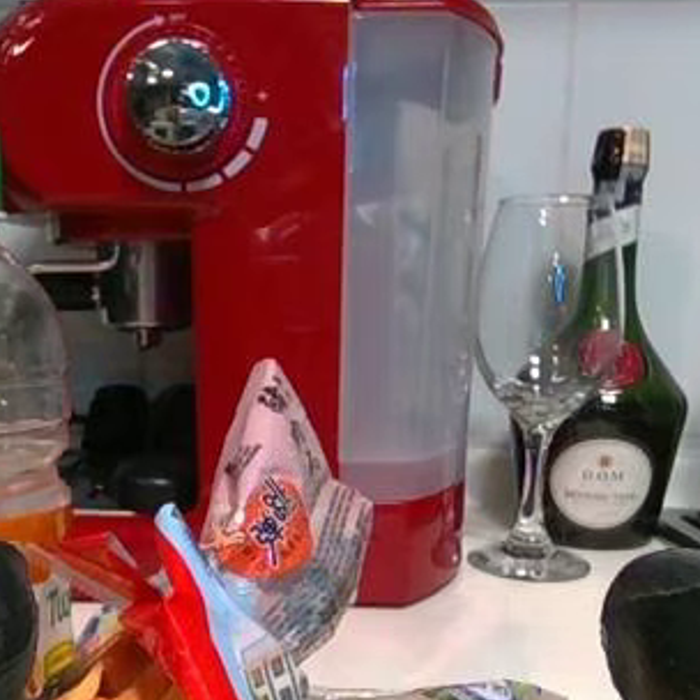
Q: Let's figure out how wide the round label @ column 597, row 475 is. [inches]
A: 2.3 inches, roughly.
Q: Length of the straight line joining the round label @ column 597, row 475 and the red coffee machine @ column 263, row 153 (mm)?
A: About 281 millimetres, straight-line.
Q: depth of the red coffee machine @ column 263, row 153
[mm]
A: Looks like 421 millimetres.
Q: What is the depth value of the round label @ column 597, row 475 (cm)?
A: The depth is 55.8 centimetres.
